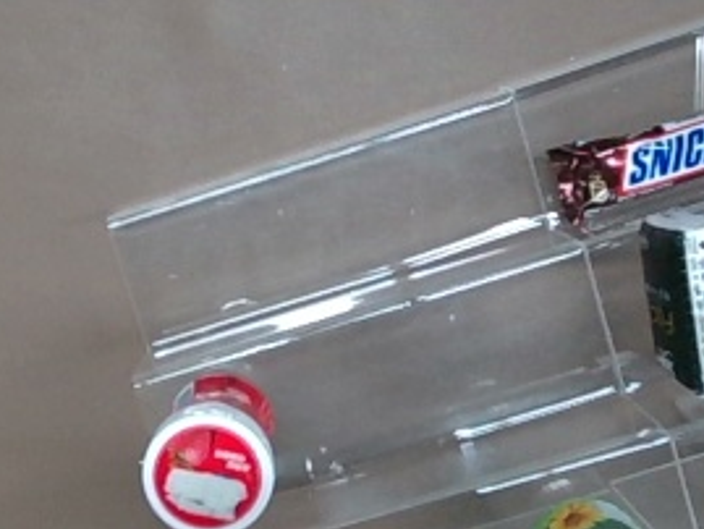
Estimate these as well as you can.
<question>Give me the depth of point (x=618, y=370). Report lengths in metres. Reply in plain English.</question>
<answer>The range from the camera to point (x=618, y=370) is 0.596 m.</answer>
<question>Depth of point (x=257, y=352) from the viewer (metres)? Reply in plain English.</question>
<answer>Seen from the camera, point (x=257, y=352) lies at a depth of 0.579 m.</answer>
<question>Is the camera more than 0.3 m away from point (x=477, y=433)? (Y/N)</question>
<answer>Y.</answer>
<question>Find the depth of point (x=503, y=383). Report lengths in metres. Reply in plain English.</question>
<answer>In camera coordinates, point (x=503, y=383) has a depth of 0.598 m.</answer>
<question>What's the distance from my viewpoint to point (x=302, y=9) (metres)? Reply in plain English.</question>
<answer>Seen from the camera, point (x=302, y=9) lies at a depth of 0.568 m.</answer>
